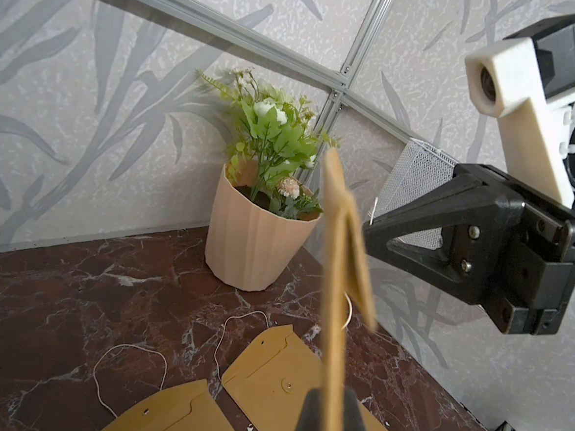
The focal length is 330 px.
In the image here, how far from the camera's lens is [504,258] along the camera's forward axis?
6.93 inches

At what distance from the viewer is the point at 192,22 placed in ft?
1.67

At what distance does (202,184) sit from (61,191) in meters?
0.25

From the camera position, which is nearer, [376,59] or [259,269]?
[259,269]

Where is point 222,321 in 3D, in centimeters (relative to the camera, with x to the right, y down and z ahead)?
(-10.6, 16.9, 58.0)

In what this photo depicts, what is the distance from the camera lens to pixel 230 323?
0.58m

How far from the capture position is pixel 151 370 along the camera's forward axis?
1.534ft

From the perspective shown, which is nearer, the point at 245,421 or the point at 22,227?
the point at 245,421

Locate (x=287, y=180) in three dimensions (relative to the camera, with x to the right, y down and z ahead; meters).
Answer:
(0.004, -0.064, 0.651)

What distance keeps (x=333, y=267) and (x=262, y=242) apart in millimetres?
519

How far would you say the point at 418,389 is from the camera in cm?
62.8

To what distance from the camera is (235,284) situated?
25.45 inches

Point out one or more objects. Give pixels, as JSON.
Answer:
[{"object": "bag", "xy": [334, 323]}]

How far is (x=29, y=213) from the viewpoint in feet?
1.85

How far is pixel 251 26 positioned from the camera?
0.62 meters

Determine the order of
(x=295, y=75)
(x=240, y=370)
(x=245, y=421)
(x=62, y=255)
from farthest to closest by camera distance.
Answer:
(x=295, y=75)
(x=62, y=255)
(x=240, y=370)
(x=245, y=421)

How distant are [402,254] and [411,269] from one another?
11 mm

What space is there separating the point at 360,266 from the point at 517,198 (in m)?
0.15
